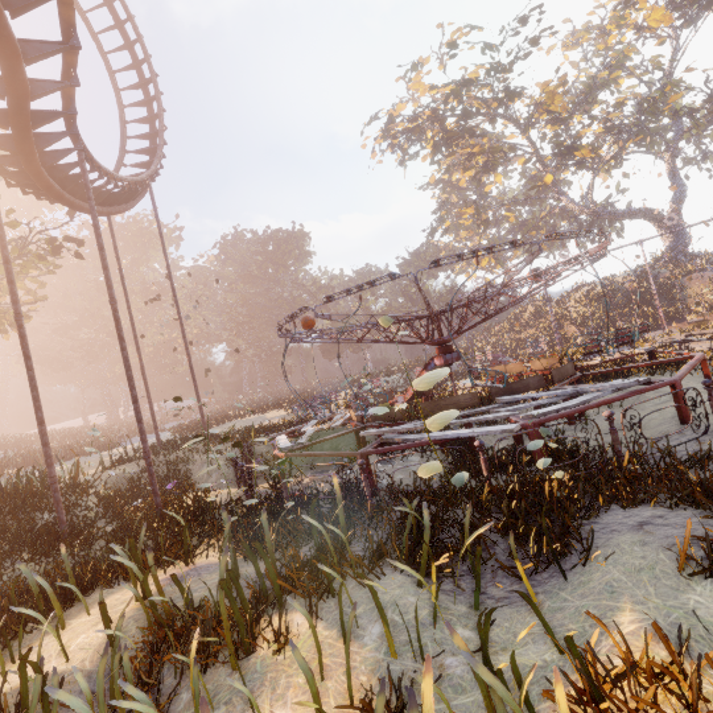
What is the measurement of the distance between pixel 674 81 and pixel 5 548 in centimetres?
4169

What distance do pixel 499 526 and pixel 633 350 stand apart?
1048cm

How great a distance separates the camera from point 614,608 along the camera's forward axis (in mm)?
3760

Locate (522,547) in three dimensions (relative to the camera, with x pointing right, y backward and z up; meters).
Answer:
(1.98, -5.22, -2.29)

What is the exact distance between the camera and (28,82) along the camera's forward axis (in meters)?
7.09

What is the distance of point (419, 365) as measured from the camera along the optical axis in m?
41.7

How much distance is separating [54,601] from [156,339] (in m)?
65.4

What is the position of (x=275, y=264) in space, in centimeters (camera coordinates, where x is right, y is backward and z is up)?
(-1314, -6686, 1478)

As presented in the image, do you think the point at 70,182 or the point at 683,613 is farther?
the point at 70,182

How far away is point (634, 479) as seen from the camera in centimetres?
614

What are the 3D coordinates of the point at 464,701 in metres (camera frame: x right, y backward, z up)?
(0.82, -3.32, -2.65)

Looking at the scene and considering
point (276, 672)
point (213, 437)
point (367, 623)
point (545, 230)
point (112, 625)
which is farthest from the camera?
point (545, 230)

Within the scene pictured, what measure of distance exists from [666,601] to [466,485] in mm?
3393

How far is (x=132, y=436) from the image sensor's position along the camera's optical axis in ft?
136

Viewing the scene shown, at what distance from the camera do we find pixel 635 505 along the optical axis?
543 cm

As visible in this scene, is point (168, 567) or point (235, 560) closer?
point (235, 560)

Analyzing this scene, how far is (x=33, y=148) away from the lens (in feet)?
28.1

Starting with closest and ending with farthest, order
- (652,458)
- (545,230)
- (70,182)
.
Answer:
(652,458), (70,182), (545,230)

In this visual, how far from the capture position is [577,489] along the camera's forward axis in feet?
19.0

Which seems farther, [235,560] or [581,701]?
[235,560]

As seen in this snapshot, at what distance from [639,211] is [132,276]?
67753 millimetres

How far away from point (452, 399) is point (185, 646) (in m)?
7.40

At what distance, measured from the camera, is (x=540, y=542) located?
5181 mm
